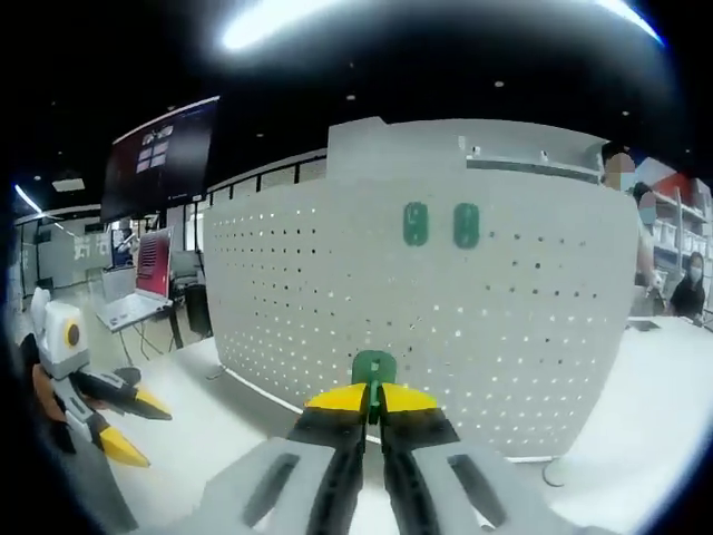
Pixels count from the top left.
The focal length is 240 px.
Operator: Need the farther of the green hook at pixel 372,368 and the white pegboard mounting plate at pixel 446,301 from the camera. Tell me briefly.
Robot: The white pegboard mounting plate is farther.
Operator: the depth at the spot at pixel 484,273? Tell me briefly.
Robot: About 21.3 cm.
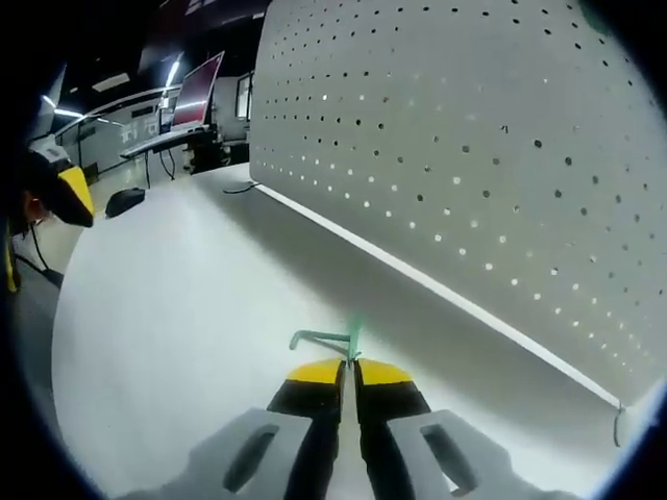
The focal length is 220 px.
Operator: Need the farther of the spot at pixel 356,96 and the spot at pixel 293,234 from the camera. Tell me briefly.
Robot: The spot at pixel 293,234 is farther.
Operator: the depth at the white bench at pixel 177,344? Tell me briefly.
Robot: About 11.0 cm.
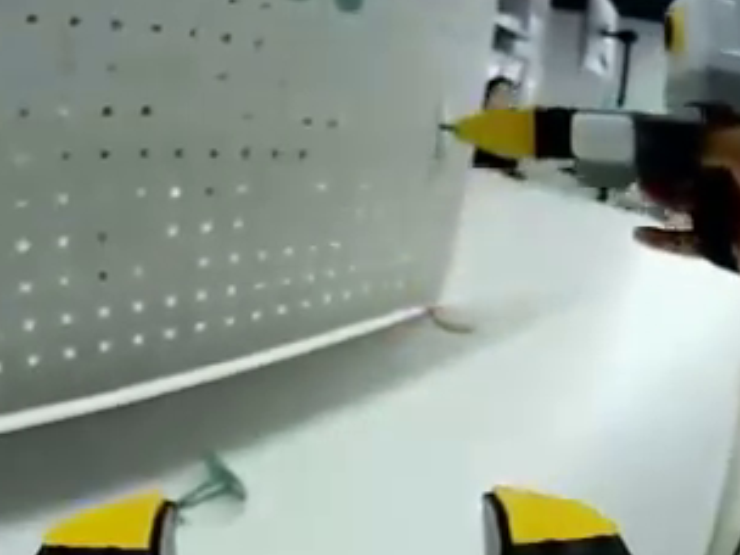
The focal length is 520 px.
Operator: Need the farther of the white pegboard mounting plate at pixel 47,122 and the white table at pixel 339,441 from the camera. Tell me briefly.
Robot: The white table is farther.
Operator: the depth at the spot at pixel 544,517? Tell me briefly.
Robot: About 9.4 cm.
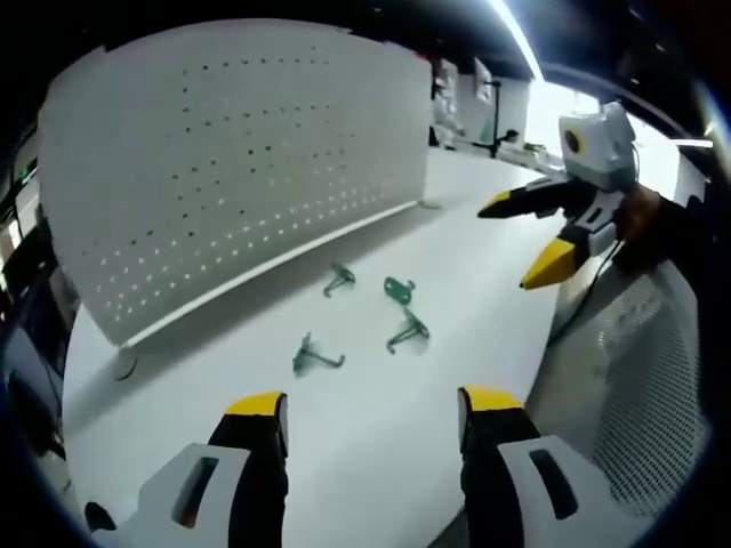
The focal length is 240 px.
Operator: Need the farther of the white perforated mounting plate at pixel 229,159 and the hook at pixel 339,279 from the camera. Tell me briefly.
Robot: The hook is farther.
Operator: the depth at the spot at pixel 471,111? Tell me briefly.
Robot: About 326.3 cm.
